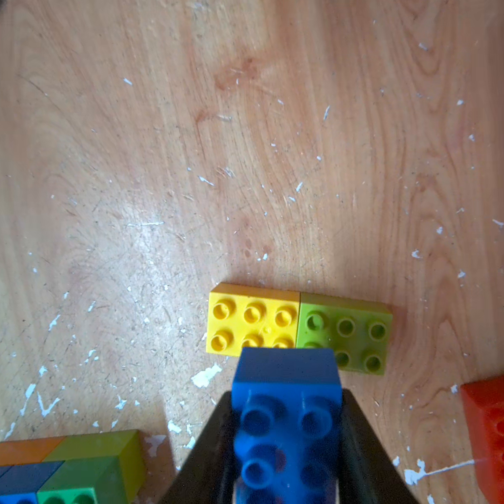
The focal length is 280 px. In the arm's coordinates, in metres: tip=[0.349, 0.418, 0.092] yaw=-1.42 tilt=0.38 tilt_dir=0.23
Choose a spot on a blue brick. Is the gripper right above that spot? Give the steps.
Blue brick: pixel (285, 435)
Where the gripper would land: (290, 408)
Error right in the picture ≈ 0.000 m
Error up in the picture ≈ 0.006 m, after correcting for the viewing angle (in raw pixels, the point is below the landing spot)
Picture right, in the arm's axes = (cos(yaw), sin(yaw)) = (cos(-1.42), sin(-1.42)) = (0.150, -0.989)
Picture up, in the arm's axes = (-sin(yaw), cos(yaw)) = (0.989, 0.150)
Move = error right × picture right + error up × picture up = 0.000 × (0.150, -0.989) + 0.006 × (0.989, 0.150) = (0.006, 0.001) m
Goal = tip + move = (0.349, 0.418) + (0.006, 0.001) = (0.355, 0.419) m
Distance to move = √(0.006² + 0.001²) = 0.006 m
Lined up (within 0.02 m)? 0.006 < 0.02, so yes
